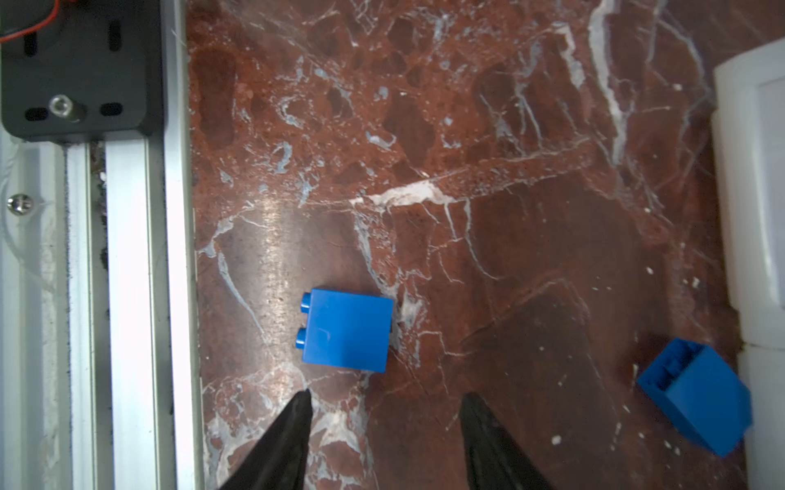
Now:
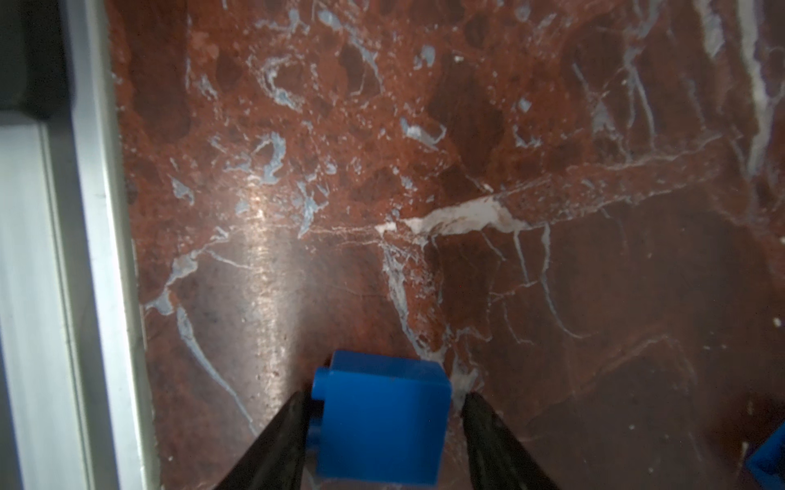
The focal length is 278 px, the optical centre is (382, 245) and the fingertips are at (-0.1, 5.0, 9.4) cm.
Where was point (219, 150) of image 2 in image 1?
[250, 152]
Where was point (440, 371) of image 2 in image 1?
[392, 300]
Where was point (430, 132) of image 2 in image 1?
[385, 139]
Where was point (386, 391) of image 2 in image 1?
[350, 300]
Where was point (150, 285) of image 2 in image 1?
[202, 238]
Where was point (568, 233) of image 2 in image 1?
[483, 204]
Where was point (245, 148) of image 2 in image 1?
[266, 151]
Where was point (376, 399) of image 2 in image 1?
[344, 305]
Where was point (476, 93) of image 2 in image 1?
[415, 114]
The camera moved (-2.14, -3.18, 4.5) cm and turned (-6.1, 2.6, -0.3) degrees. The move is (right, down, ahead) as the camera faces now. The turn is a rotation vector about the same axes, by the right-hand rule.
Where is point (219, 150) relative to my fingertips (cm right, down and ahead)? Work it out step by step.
In image 1: (250, 152)
Lens distortion: small, but non-square pixels can throw off triangulation
Depth by eye ≈ 9.2 cm
Right of the camera ≈ -5.4 cm
Down from the camera ≈ -3.0 cm
From the fingertips = (right, down, depth) - fingertips = (-5.4, -3.0, 9.2) - (-0.1, 5.0, 9.4) = (-5.3, -8.0, -0.2) cm
If I closed now, would that point be between the fingertips? no
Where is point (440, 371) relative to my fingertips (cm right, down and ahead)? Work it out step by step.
In image 1: (392, 300)
Lens distortion: small
With the camera's turn undone = (392, 300) rotated by (6.1, -2.6, 0.3) degrees = (379, 270)
Parallax in y = 270 - 371 = -101 px
Pixels from centre = 270 - 245 = 25 px
Depth = (focal length * move down - pixels from centre * move ahead) / parallax = (278 * (-3.18) - 25 * 4.5) / (-101) = (-884.04 - 112.5) / (-101) = -996.54 / (-101) = 9.9 cm
Right of the camera ≈ 2.1 cm
Down from the camera ≈ 4.2 cm
From the fingertips = (right, down, depth) - fingertips = (2.1, 4.2, 9.9) - (-0.1, 5.0, 9.4) = (2.2, -0.8, 0.5) cm
If I closed now, would that point be between the fingertips? maybe
